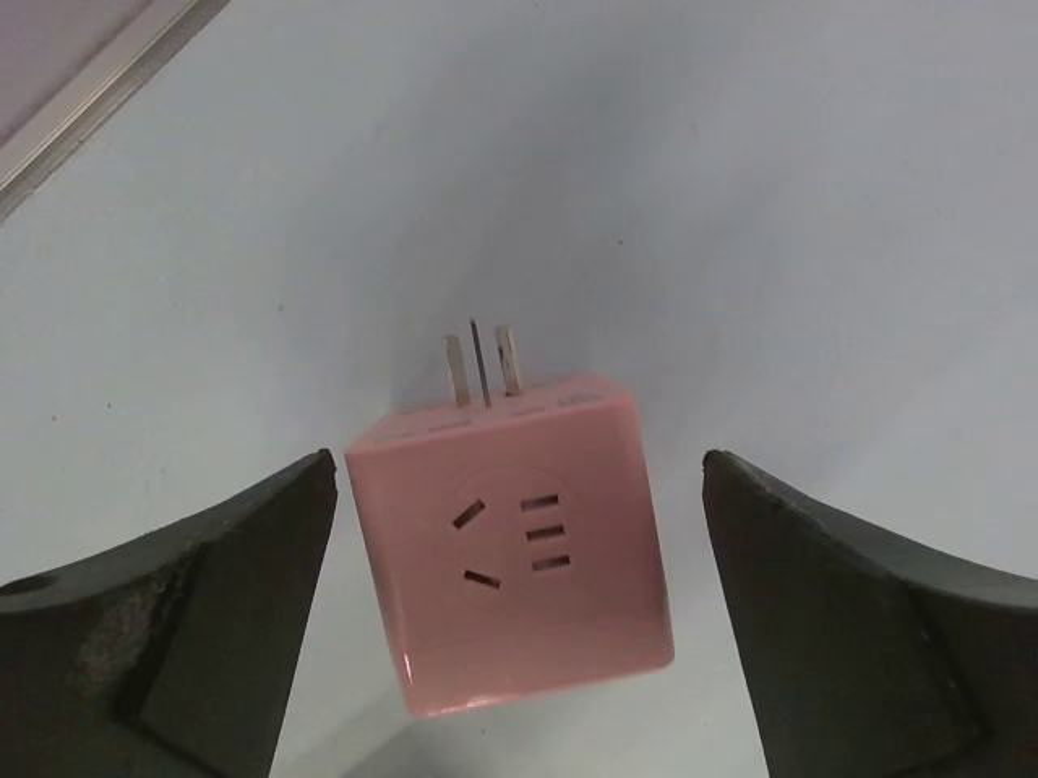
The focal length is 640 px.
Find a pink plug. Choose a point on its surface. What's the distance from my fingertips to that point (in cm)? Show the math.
Where the fingertips would meet: pixel (516, 469), depth ~ 14.9 cm
Pink plug: pixel (506, 506), depth ~ 12.7 cm
Forward = object depth - fingertip depth = 12.7 - 14.9 = -2.2 cm
Right of the fingertips ~ -0.2 cm
Down from the fingertips ~ 0.5 cm
Total distance = sqrt(forward**2 + right**2 + down**2) = sqrt((-2.2)**2 + (-0.2)**2 + 0.5**2) = 2.3 cm
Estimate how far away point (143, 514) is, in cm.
18.2
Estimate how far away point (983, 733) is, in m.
0.062
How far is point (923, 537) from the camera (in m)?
0.195
